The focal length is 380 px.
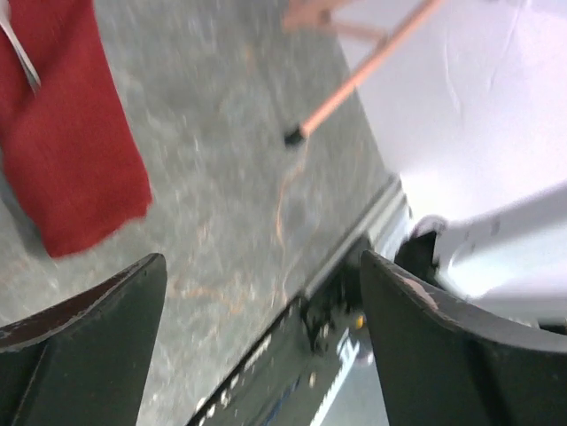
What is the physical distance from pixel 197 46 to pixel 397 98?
0.40 meters

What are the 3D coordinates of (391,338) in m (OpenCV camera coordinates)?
(0.032, 0.037, 0.115)

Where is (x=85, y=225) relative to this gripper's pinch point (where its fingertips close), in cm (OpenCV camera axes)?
(-11.5, -1.1, 8.4)

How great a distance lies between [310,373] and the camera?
0.43 metres

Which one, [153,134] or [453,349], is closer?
[453,349]

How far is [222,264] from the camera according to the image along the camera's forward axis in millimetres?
357

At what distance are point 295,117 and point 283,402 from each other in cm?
33.2

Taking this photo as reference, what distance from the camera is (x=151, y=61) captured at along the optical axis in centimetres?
33.1

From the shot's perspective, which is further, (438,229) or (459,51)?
(459,51)

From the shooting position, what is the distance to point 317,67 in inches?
22.26

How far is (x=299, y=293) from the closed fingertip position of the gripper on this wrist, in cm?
30.3

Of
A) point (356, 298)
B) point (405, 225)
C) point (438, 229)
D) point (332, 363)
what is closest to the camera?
point (438, 229)

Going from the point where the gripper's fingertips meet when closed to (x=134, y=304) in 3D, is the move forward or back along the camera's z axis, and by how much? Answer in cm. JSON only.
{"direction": "back", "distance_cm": 3.8}

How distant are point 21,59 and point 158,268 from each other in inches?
7.42

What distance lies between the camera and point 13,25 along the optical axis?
230mm

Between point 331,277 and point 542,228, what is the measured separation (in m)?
0.23

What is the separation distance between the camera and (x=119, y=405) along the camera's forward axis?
99mm

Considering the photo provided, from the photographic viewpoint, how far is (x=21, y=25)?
23.4 cm

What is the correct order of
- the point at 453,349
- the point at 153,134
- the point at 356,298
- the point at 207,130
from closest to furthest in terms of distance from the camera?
the point at 453,349 < the point at 153,134 < the point at 207,130 < the point at 356,298

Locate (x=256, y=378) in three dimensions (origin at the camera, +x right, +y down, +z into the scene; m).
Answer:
(-0.026, 0.159, 0.365)

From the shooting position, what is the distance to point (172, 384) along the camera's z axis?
295 mm

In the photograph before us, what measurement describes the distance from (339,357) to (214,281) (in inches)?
8.66

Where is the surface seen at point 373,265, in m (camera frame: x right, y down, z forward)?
(0.031, 0.018, 0.134)

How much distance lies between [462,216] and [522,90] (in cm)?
23.1

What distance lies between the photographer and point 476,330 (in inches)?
3.02

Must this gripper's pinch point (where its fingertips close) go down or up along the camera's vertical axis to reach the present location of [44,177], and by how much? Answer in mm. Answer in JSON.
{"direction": "up", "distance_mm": 40}

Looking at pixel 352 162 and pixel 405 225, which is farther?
pixel 405 225
